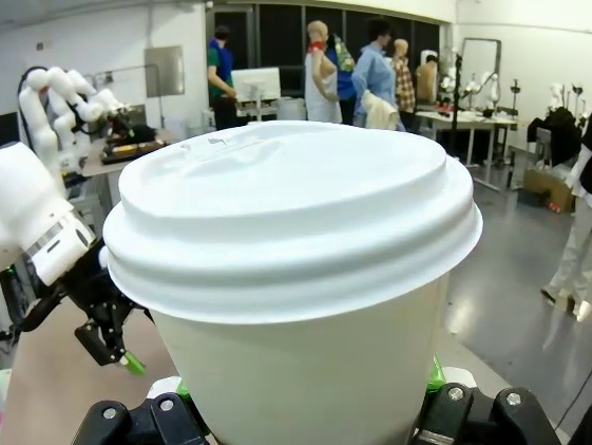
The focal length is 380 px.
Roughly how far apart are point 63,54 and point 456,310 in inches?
241.43

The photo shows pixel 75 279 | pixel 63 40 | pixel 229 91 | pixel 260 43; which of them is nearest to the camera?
pixel 75 279

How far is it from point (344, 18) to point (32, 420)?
6.97 m

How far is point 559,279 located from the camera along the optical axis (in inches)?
83.83

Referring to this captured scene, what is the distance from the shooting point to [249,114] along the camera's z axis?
4940 mm

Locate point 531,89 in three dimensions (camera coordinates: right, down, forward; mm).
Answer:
(3964, -2293, 5372)

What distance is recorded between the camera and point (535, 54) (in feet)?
16.83

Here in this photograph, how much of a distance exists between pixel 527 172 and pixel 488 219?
1167mm

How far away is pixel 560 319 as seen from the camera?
6.561 ft

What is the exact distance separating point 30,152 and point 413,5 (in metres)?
7.63

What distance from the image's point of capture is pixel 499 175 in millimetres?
4808

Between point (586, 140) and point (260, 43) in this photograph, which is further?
point (260, 43)

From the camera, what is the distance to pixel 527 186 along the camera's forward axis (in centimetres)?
402.6

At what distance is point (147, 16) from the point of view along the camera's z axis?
5102 mm

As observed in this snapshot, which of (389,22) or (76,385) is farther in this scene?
(389,22)

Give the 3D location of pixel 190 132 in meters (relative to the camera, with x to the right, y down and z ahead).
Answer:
(-1.671, -1.439, 5.850)

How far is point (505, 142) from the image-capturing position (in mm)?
5157

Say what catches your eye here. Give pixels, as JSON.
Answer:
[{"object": "cup", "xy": [301, 329]}]
